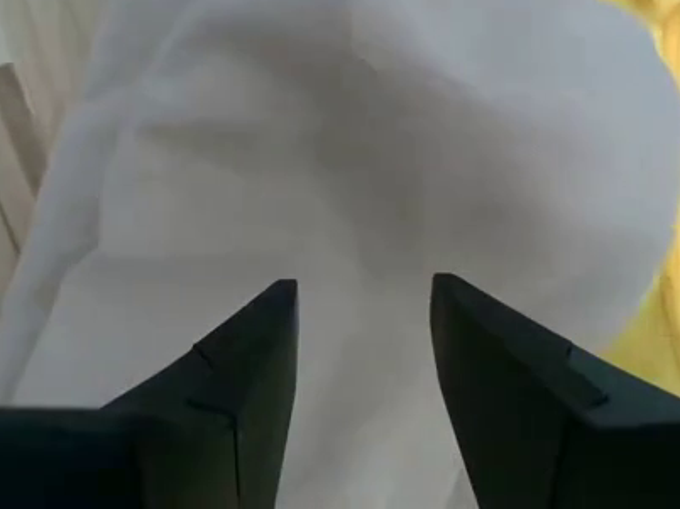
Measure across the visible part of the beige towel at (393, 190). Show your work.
Actual span ≈ 17.7 cm
Endpoints: (84, 88), (653, 276)
Span in pixels = √((653 - 84)² + (276 - 88)²) = 599 px
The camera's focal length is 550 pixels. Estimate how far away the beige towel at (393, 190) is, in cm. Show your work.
Distance from the camera = focal length · actual span / span in pixels = 550 · 17.7 / 599 = 16.3 cm
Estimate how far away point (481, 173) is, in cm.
15.1
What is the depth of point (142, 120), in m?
0.16
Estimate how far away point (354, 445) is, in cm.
16.1
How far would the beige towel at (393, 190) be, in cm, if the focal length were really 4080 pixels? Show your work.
Distance from the camera = focal length · actual span / span in pixels = 4080 · 17.7 / 599 = 120.6 cm
